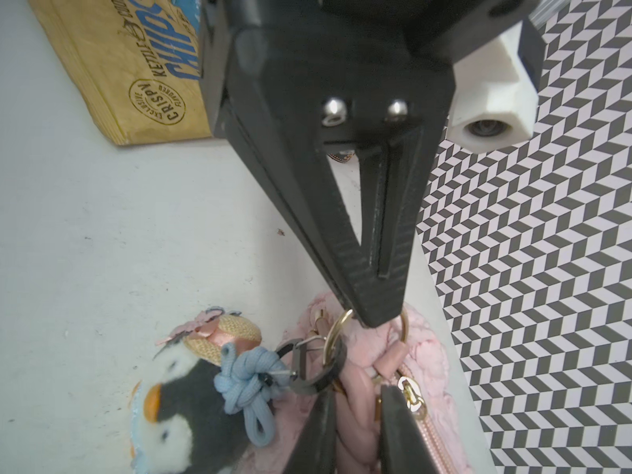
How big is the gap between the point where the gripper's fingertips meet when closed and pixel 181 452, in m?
0.097

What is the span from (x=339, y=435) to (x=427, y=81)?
3.86 inches

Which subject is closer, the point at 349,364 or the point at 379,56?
the point at 379,56

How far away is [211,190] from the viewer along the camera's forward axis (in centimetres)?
30.5

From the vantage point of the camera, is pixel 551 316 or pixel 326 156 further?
pixel 551 316

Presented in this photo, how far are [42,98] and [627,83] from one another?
0.735m

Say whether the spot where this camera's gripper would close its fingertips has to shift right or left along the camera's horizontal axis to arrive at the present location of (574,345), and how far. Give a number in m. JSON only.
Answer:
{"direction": "right", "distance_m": 0.389}

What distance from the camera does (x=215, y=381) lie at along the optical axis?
0.456 feet

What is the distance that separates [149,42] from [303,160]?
35.2cm

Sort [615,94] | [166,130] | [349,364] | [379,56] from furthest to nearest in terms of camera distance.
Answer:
[615,94] > [166,130] > [349,364] > [379,56]

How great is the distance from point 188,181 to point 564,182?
57.4 centimetres

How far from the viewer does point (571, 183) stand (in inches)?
16.46

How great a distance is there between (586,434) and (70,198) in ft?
2.151

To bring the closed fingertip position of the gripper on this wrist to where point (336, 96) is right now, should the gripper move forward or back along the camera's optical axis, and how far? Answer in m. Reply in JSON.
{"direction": "back", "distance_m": 0.030}

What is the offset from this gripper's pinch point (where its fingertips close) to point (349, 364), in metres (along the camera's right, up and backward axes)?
(0.005, 0.009, -0.002)

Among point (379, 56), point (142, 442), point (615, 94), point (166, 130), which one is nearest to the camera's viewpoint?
point (379, 56)

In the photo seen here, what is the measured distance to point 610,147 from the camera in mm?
388

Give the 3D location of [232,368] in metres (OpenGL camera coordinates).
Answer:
(-0.042, -0.063, -0.137)

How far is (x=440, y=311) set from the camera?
1.744ft

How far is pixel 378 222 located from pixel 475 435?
545 millimetres

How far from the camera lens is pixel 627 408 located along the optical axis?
320 millimetres

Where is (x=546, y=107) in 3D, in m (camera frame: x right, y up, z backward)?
(0.422, 0.223, -0.463)

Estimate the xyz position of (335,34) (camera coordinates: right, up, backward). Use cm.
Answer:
(0.5, 4.2, -6.0)

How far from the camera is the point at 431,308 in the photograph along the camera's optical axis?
1.717ft

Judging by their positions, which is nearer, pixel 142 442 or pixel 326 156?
pixel 326 156

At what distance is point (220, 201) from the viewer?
30.7 centimetres

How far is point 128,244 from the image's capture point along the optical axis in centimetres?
22.9
